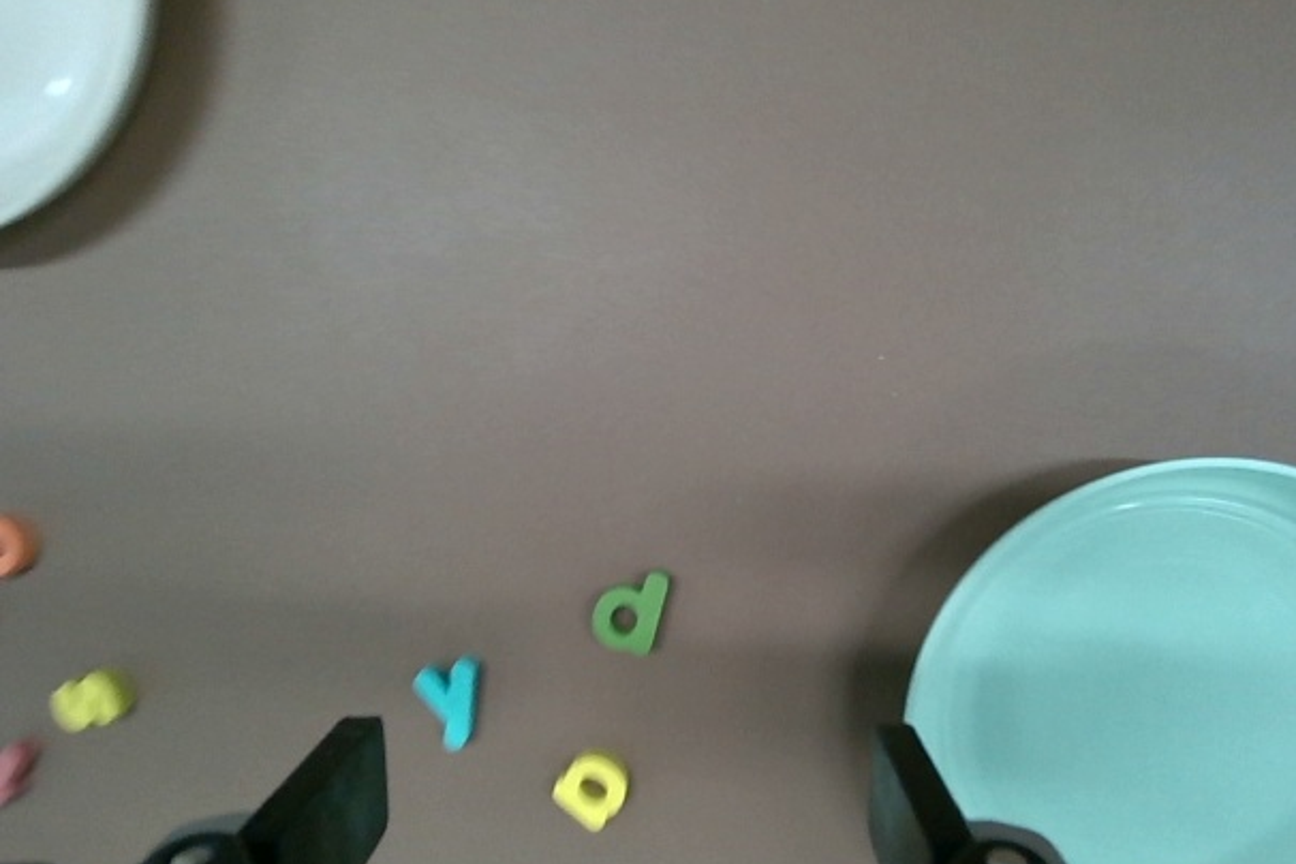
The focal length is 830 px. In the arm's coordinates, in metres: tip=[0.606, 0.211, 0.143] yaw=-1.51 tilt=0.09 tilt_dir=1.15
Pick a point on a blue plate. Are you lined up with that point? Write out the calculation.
Blue plate: pixel (1138, 689)
Spot straight below the gripper: (688, 570)
Error right in the picture ~ 0.164 m
Error up in the picture ~ -0.044 m
Picture right, in the arm's axes = (cos(yaw), sin(yaw)) = (cos(-1.51), sin(-1.51)) = (0.061, -0.998)
Picture up, in the arm's axes = (-sin(yaw), cos(yaw)) = (0.998, 0.061)
Move = error right * picture right + error up * picture up = 0.164 * (0.061, -0.998) + (-0.044) * (0.998, 0.061) = (-0.034, -0.166) m
New position = tip + move = (0.606, 0.211) + (-0.034, -0.166) = (0.572, 0.045) m
Length of the move = sqrt((-0.034)**2 + (-0.166)**2) = 0.169 m
Lined up (within 0.02 m)? 0.169 >= 0.02, so no
